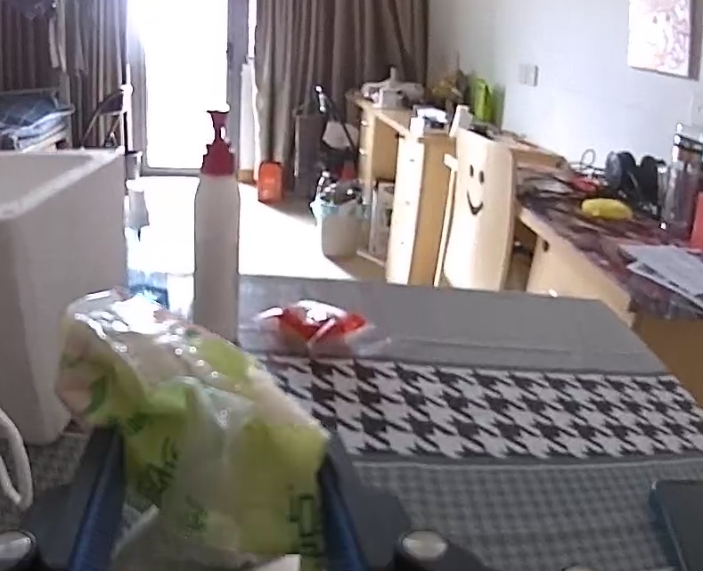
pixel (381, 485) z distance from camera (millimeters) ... 329
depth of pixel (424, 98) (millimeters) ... 2914
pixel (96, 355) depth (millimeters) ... 117
